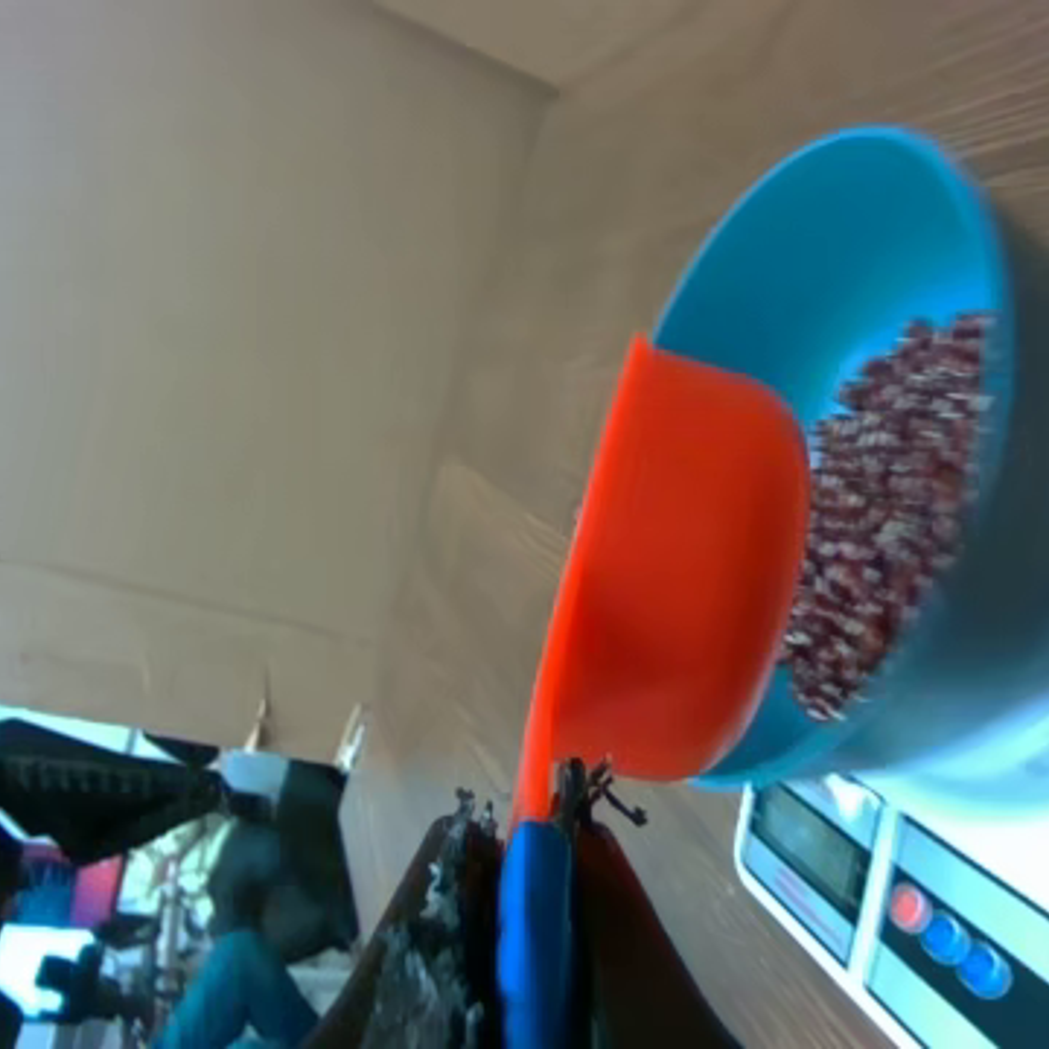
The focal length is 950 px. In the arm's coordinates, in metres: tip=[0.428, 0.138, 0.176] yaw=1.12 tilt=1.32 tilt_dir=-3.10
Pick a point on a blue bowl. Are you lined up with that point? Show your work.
Blue bowl: at (866, 243)
Spot straight below the gripper: right of the picture
Offset right in the picture ≈ -0.031 m
Offset up in the picture ≈ 0.194 m
Picture right, in the arm's axes = (cos(yaw), sin(yaw)) = (cos(1.12), sin(1.12)) = (0.436, 0.900)
Picture up, in the arm's axes = (-sin(yaw), cos(yaw)) = (-0.900, 0.436)
Move = offset right × picture right + offset up × picture up = -0.031 × (0.436, 0.900) + 0.194 × (-0.900, 0.436) = (-0.188, 0.057) m
New position = tip + move = (0.428, 0.138) + (-0.188, 0.057) = (0.240, 0.195) m
Distance to move = √((-0.188)² + 0.057²) = 0.196 m
Lined up (within 0.02 m)? 0.196 ≥ 0.02, so no
